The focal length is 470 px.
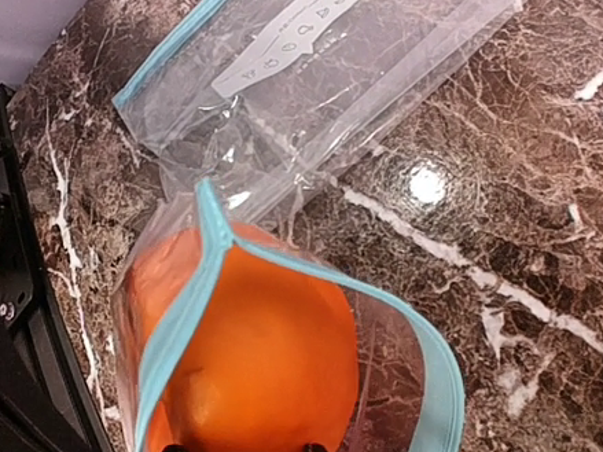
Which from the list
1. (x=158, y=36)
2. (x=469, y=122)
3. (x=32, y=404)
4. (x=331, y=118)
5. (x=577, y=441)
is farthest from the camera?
(x=158, y=36)

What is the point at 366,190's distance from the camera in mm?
213

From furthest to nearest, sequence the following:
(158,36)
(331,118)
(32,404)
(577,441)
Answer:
(158,36) > (331,118) > (577,441) > (32,404)

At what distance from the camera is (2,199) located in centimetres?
34.5

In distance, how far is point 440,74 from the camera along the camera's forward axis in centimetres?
20.8

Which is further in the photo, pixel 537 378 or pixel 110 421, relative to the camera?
pixel 110 421

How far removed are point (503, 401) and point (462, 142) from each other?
109 millimetres

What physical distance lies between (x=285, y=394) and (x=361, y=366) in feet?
0.359

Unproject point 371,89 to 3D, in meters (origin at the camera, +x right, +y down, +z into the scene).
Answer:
(0.035, -0.066, 0.222)

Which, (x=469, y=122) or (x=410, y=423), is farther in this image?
(x=469, y=122)

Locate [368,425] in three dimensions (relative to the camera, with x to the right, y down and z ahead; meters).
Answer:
(0.029, 0.082, 0.182)

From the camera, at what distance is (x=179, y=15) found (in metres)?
0.318

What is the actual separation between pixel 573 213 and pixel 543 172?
0.021 metres

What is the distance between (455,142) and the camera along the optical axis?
0.652ft

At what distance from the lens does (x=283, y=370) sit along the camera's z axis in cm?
8.9

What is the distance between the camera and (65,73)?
37.8 centimetres

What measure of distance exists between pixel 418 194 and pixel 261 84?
0.362 ft

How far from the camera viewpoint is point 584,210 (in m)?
0.166

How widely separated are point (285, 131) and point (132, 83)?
139 mm

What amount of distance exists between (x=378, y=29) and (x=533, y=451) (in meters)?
0.208

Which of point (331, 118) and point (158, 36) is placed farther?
point (158, 36)

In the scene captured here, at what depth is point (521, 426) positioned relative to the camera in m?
0.155

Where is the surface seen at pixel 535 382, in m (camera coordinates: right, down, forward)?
(0.090, 0.058, 0.158)
